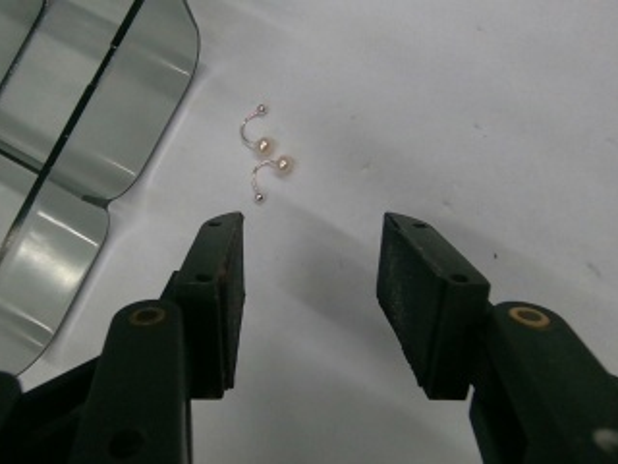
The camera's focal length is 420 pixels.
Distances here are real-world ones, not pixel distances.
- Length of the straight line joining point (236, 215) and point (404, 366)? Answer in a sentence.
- My estimate is 73 mm.
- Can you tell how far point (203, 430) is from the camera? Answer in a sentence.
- Point (203, 430) sits about 130 mm away.
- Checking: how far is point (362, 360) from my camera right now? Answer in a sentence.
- I'd estimate 132 mm.
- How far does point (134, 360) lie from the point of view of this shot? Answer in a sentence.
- The depth is 57 mm.
